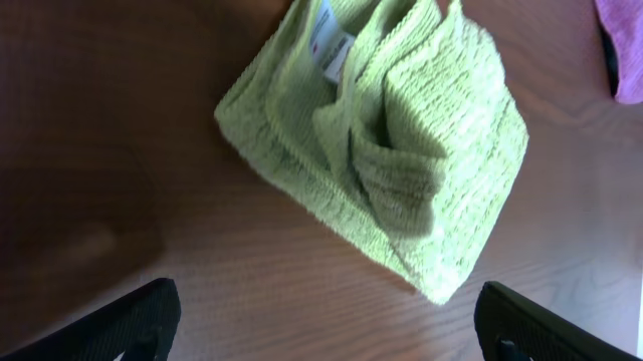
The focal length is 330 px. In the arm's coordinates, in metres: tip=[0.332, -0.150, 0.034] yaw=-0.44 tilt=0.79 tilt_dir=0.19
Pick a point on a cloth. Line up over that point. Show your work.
Cloth: at (425, 141)
Going straight down, the gripper lands at: (251, 262)
Error right in the image ≈ 0.034 m
Error up in the image ≈ 0.047 m
Image right, in the arm's axes = (cos(yaw), sin(yaw)) = (cos(-0.44), sin(-0.44)) = (0.905, -0.426)
Image up, in the arm's axes = (-sin(yaw), cos(yaw)) = (0.426, 0.905)
Move = error right × image right + error up × image up = 0.034 × (0.905, -0.426) + 0.047 × (0.426, 0.905) = (0.051, 0.028) m
Target = tip + move = (0.332, -0.150) + (0.051, 0.028) = (0.383, -0.122) m
Distance to move = √(0.051² + 0.028²) = 0.058 m
Already lined up (within 0.02 m)? 0.058 ≥ 0.02, so no
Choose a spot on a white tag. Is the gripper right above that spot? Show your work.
White tag: at (332, 40)
Going straight down, the gripper lands at: (251, 262)
Error right in the image ≈ 0.027 m
Error up in the image ≈ 0.091 m
Image right, in the arm's axes = (cos(yaw), sin(yaw)) = (cos(-0.44), sin(-0.44)) = (0.905, -0.426)
Image up, in the arm's axes = (-sin(yaw), cos(yaw)) = (0.426, 0.905)
Move = error right × image right + error up × image up = 0.027 × (0.905, -0.426) + 0.091 × (0.426, 0.905) = (0.063, 0.071) m
Target = tip + move = (0.332, -0.150) + (0.063, 0.071) = (0.395, -0.079) m
Distance to move = √(0.063² + 0.071²) = 0.095 m
Lined up (within 0.02 m)? 0.095 ≥ 0.02, so no
